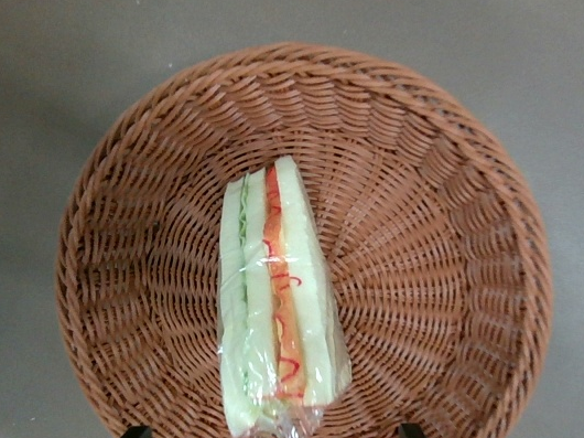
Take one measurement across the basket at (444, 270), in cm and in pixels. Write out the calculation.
Actual size: about 28.9 cm
Edge pixels: (56, 283), (551, 283)
Apparent size = 551 - 56 = 495 px
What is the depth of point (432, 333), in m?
0.29
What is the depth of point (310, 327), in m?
0.19
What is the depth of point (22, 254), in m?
0.31
